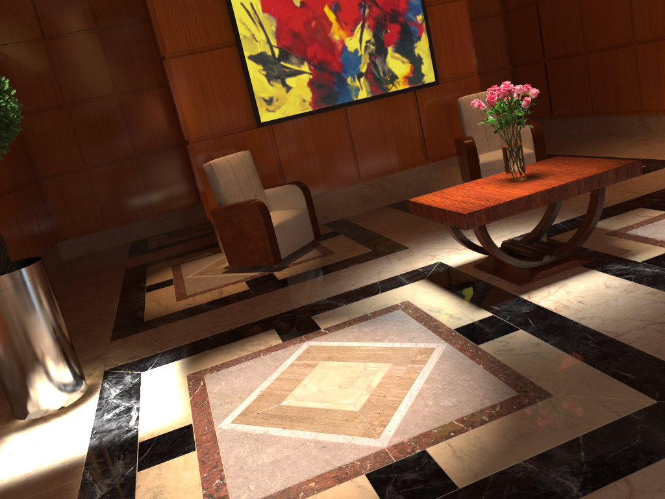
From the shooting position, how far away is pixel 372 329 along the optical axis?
3176 millimetres

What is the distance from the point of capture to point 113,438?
2.65m

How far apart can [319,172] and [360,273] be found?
78.2 inches

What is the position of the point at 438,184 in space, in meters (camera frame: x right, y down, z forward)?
(1.17, -0.47, 6.39)

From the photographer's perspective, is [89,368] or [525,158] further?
[525,158]

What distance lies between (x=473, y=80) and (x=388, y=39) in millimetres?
1112

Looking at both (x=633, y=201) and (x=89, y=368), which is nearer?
(x=89, y=368)

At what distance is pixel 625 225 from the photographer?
3909mm

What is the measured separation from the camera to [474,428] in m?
2.12

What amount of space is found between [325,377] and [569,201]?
298cm

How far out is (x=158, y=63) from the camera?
736cm

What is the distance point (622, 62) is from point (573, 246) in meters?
4.47

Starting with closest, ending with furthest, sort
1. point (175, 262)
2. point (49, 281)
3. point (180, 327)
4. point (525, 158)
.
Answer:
point (49, 281)
point (180, 327)
point (525, 158)
point (175, 262)

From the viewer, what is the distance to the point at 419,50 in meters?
5.98

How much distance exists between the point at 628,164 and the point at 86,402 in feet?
10.8

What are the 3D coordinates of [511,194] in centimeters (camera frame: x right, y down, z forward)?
(99, -18, 320)

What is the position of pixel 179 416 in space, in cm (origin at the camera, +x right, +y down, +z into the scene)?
(-72, 89, 272)

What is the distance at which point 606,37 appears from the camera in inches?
274

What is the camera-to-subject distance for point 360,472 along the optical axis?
79.7 inches

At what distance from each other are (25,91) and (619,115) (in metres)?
7.27

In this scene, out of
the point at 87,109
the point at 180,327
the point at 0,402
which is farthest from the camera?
the point at 87,109

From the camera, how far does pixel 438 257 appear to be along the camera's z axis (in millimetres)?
4132

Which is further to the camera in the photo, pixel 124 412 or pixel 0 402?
pixel 0 402
